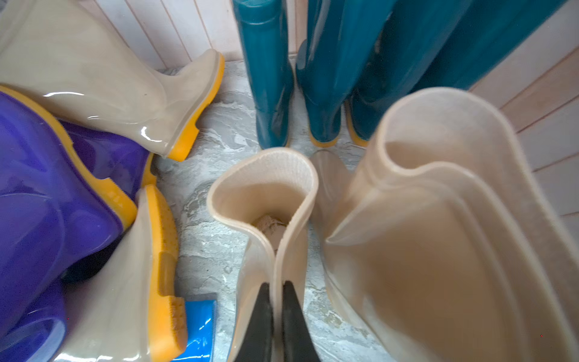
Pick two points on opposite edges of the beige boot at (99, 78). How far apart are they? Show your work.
Actual span: about 14.3 cm
Opposite edges: (83, 125), (116, 34)
Apparent span = sqrt((116 - 83)^2 + (125 - 34)^2) = 97 px
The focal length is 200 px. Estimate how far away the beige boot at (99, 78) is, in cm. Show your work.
Depth = focal length * actual span / apparent span = 200 * 14.3 / 97 = 29.5 cm
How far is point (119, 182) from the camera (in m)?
0.341
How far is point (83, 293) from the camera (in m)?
0.258
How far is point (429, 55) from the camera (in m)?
0.201
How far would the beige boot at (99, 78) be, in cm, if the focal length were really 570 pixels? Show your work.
Depth = focal length * actual span / apparent span = 570 * 14.3 / 97 = 84.0 cm
